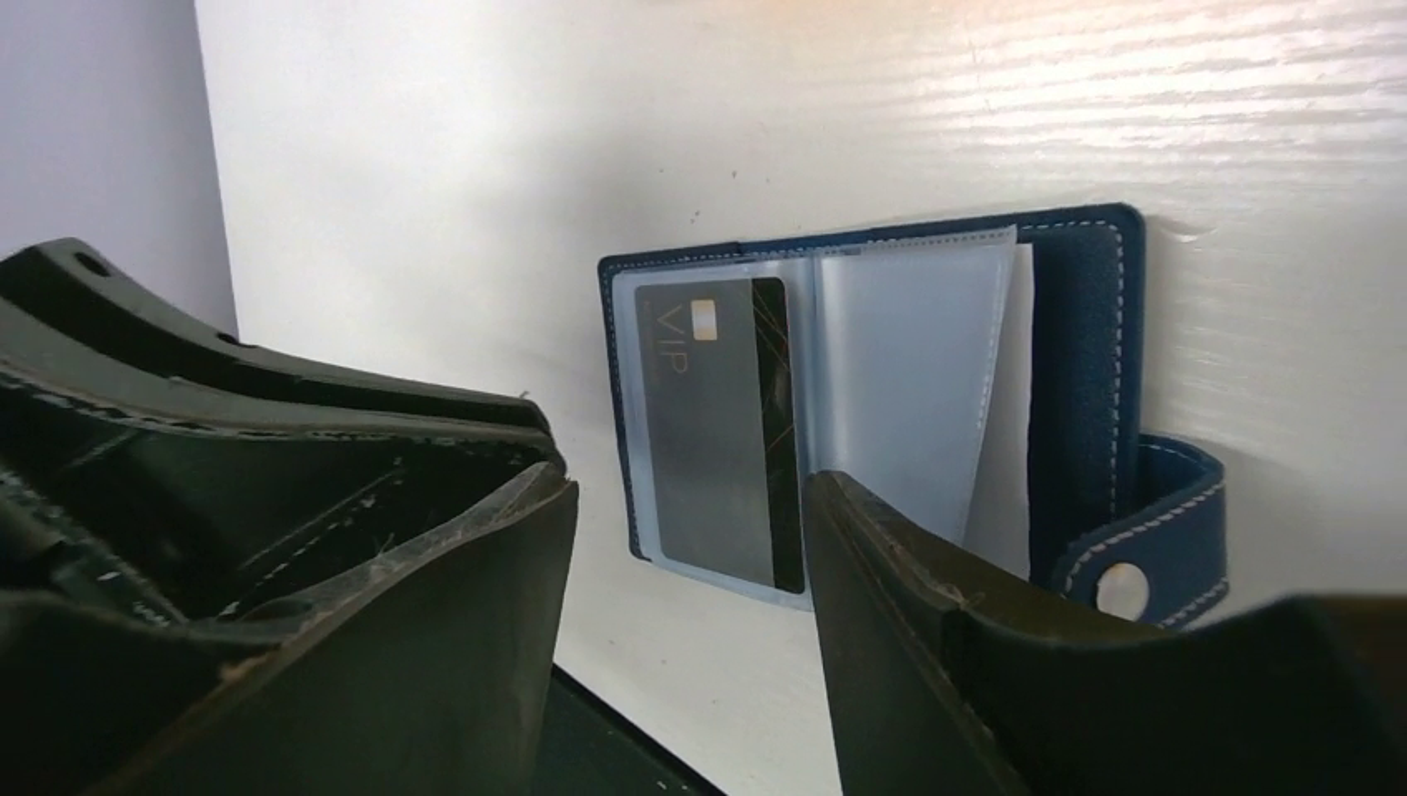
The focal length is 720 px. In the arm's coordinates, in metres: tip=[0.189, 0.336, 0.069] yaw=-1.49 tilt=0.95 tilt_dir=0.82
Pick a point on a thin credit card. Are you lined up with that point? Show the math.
Thin credit card: pixel (715, 332)
Going straight down, the gripper lands at: (815, 435)
Error right in the picture ≈ -0.033 m
Error up in the picture ≈ 0.024 m
Picture right, in the arm's axes = (cos(yaw), sin(yaw)) = (cos(-1.49), sin(-1.49)) = (0.081, -0.997)
Picture up, in the arm's axes = (-sin(yaw), cos(yaw)) = (0.997, 0.081)
Move = error right × picture right + error up × picture up = -0.033 × (0.081, -0.997) + 0.024 × (0.997, 0.081) = (0.021, 0.035) m
Goal = tip + move = (0.189, 0.336) + (0.021, 0.035) = (0.210, 0.371) m
Length of the move = √(0.021² + 0.035²) = 0.041 m
Lined up (within 0.02 m)? 0.041 ≥ 0.02, so no
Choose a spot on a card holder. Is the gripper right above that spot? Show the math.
Card holder: pixel (1125, 488)
Going straight down, the gripper lands at: (815, 435)
Error right in the picture ≈ 0.071 m
Error up in the picture ≈ 0.004 m
Picture right, in the arm's axes = (cos(yaw), sin(yaw)) = (cos(-1.49), sin(-1.49)) = (0.081, -0.997)
Picture up, in the arm's axes = (-sin(yaw), cos(yaw)) = (0.997, 0.081)
Move = error right × picture right + error up × picture up = 0.071 × (0.081, -0.997) + 0.004 × (0.997, 0.081) = (0.010, -0.070) m
Goal = tip + move = (0.189, 0.336) + (0.010, -0.070) = (0.199, 0.266) m
Length of the move = √(0.010² + (-0.070)²) = 0.071 m
Lined up (within 0.02 m)? 0.071 ≥ 0.02, so no
